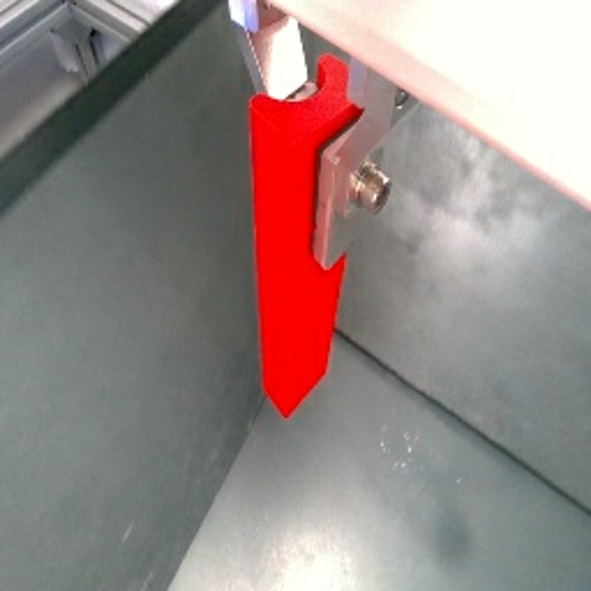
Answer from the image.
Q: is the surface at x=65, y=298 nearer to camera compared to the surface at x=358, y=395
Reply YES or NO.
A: YES
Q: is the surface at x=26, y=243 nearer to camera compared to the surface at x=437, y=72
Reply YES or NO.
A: NO
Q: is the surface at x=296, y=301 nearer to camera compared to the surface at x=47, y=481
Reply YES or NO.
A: YES
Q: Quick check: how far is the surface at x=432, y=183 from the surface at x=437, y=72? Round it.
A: around 27 cm
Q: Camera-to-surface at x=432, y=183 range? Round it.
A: around 32 cm
